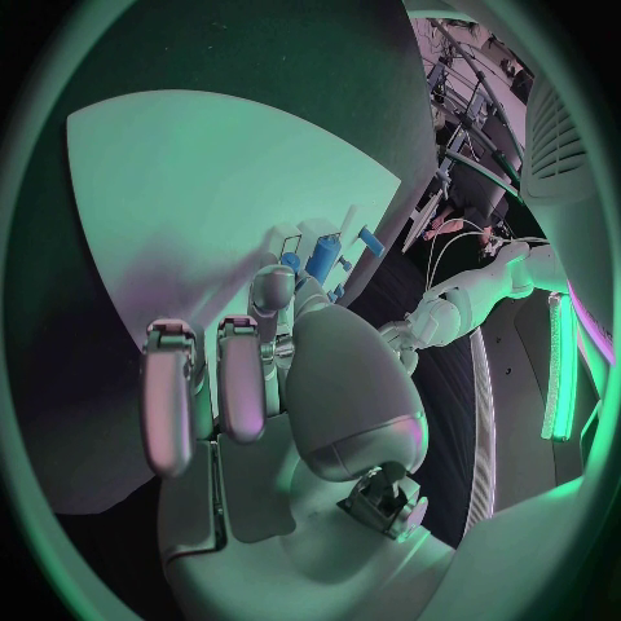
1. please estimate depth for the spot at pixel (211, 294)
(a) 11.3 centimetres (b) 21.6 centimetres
a
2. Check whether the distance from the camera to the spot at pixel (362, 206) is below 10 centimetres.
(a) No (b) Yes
a
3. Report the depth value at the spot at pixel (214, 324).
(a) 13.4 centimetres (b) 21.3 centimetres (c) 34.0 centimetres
a
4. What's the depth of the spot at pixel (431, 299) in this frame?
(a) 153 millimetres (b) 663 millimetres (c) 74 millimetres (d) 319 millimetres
d
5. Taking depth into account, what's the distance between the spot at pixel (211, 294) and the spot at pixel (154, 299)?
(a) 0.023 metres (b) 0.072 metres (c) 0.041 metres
c
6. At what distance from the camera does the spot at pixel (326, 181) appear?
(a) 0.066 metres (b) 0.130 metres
b
